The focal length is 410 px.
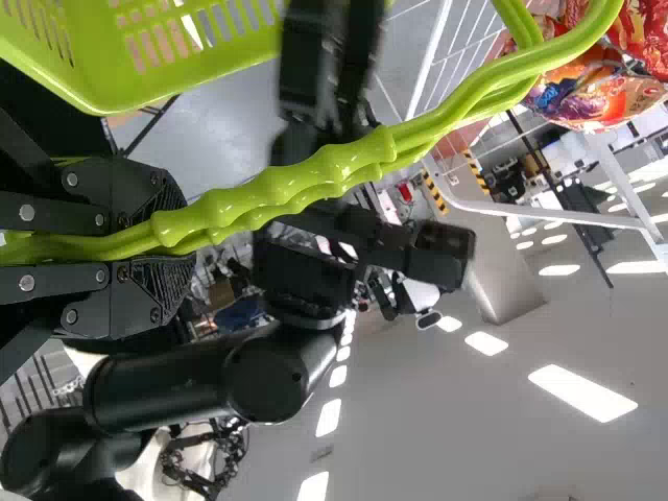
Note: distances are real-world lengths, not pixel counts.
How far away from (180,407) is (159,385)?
2.8 centimetres

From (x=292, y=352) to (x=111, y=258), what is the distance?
0.778 feet

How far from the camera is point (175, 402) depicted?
376mm

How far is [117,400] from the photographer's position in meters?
0.39

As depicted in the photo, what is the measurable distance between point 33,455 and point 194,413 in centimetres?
22.2

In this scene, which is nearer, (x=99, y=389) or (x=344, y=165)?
(x=344, y=165)

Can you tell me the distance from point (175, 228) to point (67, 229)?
0.03 metres

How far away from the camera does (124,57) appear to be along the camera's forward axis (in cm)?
31.3

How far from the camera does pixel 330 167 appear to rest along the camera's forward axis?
14.3 cm

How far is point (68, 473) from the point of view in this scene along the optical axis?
1.463 feet

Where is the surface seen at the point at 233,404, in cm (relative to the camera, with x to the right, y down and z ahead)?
(-8.7, 13.8, 35.7)

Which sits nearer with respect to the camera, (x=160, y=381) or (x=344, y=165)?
(x=344, y=165)

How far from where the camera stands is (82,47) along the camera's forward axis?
0.976 ft

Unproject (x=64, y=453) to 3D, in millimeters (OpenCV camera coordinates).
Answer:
(-294, 227, 444)

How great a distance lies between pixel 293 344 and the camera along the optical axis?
0.36 metres

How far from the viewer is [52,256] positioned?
13.2cm
